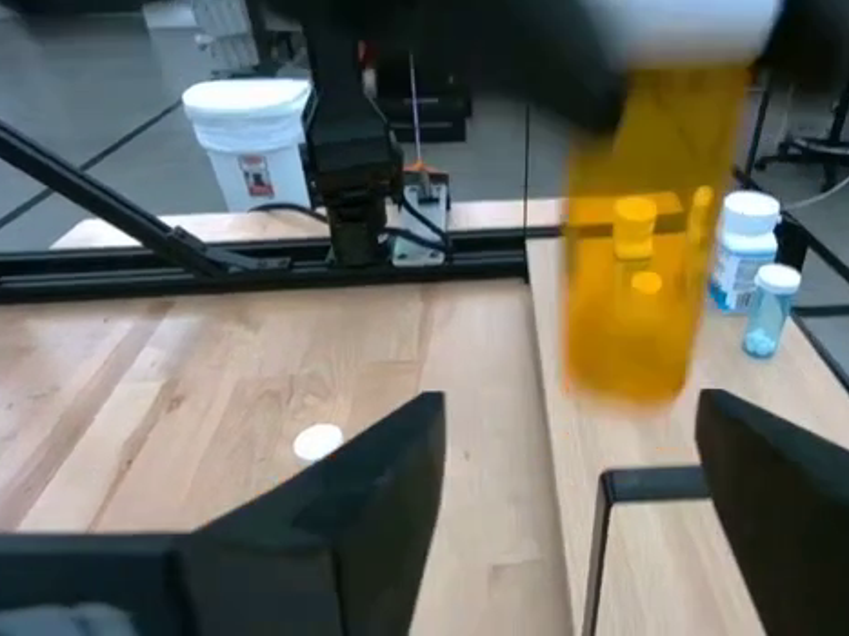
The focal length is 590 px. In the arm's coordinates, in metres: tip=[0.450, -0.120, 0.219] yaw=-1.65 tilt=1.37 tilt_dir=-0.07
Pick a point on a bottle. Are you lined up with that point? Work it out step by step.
Bottle: pixel (646, 237)
Where the gripper would land if lowered straight down: (570, 411)
Gap right in the image ≈ 0.009 m
Gap up in the image ≈ -0.006 m, after correcting for the viewing angle (in raw pixels, the point is above the landing spot)
Image right, in the arm's axes = (cos(yaw), sin(yaw)) = (cos(-1.65), sin(-1.65)) = (-0.079, -0.997)
Image up, in the arm's axes = (-sin(yaw), cos(yaw)) = (0.997, -0.079)
Move = gap right × image right + gap up × image up = 0.009 × (-0.079, -0.997) + (-0.006) × (0.997, -0.079) = (-0.007, -0.008) m
Target = tip + move = (0.450, -0.120) + (-0.007, -0.008) = (0.443, -0.128) m
Length of the move = √((-0.007)² + (-0.008)²) = 0.011 m
Lined up (within 0.02 m)? 0.011 < 0.02, so yes
